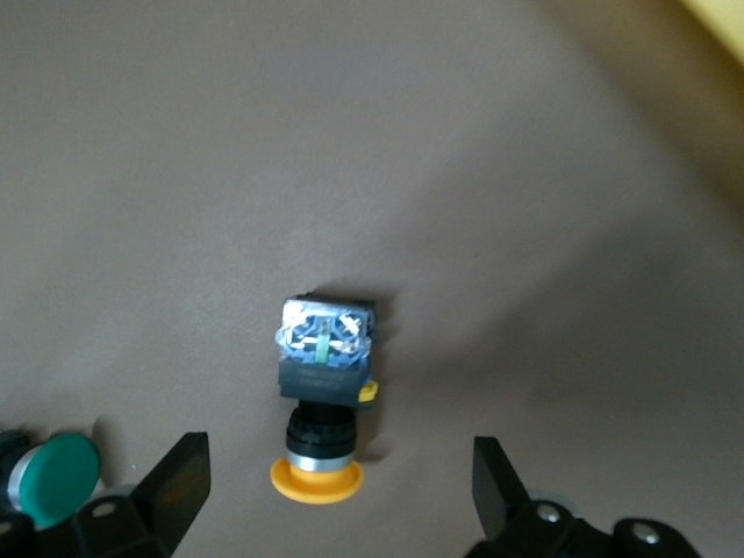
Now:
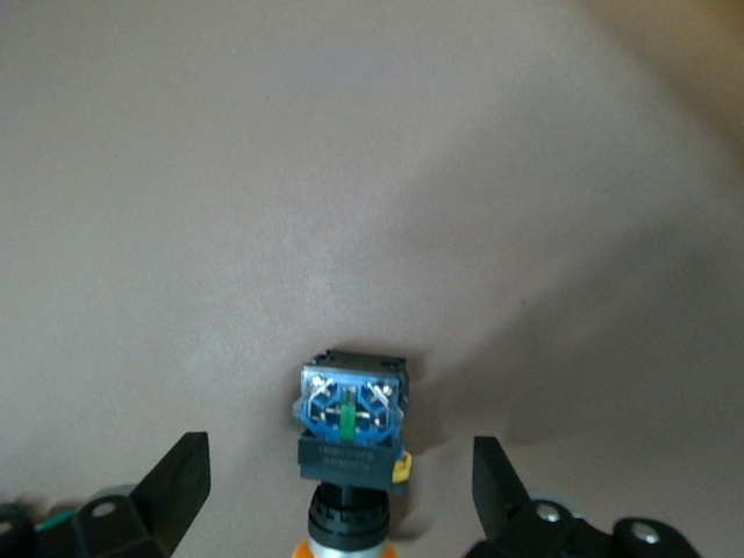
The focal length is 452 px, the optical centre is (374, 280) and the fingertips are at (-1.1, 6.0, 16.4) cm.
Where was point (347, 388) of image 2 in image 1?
[323, 320]
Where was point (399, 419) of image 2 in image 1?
[366, 346]
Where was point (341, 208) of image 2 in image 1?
[324, 168]
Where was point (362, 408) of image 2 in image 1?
[335, 337]
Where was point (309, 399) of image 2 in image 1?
[290, 329]
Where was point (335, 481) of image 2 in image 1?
[310, 399]
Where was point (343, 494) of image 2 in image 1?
[317, 411]
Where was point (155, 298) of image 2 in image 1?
[152, 244]
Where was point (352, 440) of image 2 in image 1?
[326, 363]
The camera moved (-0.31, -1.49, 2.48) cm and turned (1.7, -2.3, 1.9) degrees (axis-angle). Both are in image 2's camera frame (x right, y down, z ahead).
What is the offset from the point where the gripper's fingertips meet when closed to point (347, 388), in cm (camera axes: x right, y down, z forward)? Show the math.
In image 1: (323, 320)
Lens distortion: small
Corrected for the turn = (323, 320) rotated by (-1.7, 2.3, -1.9) degrees = (343, 335)
Parallax in y = 335 - 388 = -53 px
Pixels from centre = 335 - 280 = 55 px
Depth = (focal length * move down - pixels from centre * move ahead) / parallax = (452 * (-1.49) - 55 * 2.48) / (-53) = (-673.48 - 136.4) / (-53) = -809.88 / (-53) = 15.3 cm
Right of the camera = (x - centre x) * depth / focal length = (347 - 374) * 15.3 / 452 = -0.9 cm
Down from the camera = (y - centre y) * depth / focal length = (388 - 280) * 15.3 / 452 = 3.7 cm
From the fingertips = (right, down, depth) - fingertips = (-0.9, 3.7, 15.3) - (-1.1, 6.0, 16.4) = (0.2, -2.3, -1.1) cm
Between the fingers? no
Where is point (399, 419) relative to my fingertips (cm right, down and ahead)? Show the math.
In image 1: (366, 346)
Lens distortion: small
Corrected for the turn = (366, 346) rotated by (-1.7, 2.3, -1.9) degrees = (387, 360)
Parallax in y = 360 - 419 = -59 px
Pixels from centre = 360 - 280 = 80 px
Depth = (focal length * move down - pixels from centre * move ahead) / parallax = (452 * (-1.49) - 80 * 2.48) / (-59) = (-673.48 - 198.4) / (-59) = -871.88 / (-59) = 14.8 cm
Right of the camera = (x - centre x) * depth / focal length = (399 - 374) * 14.8 / 452 = 0.8 cm
Down from the camera = (y - centre y) * depth / focal length = (419 - 280) * 14.8 / 452 = 4.6 cm
From the fingertips = (right, down, depth) - fingertips = (0.8, 4.6, 14.8) - (-1.1, 6.0, 16.4) = (1.9, -1.4, -1.6) cm
Between the fingers? maybe
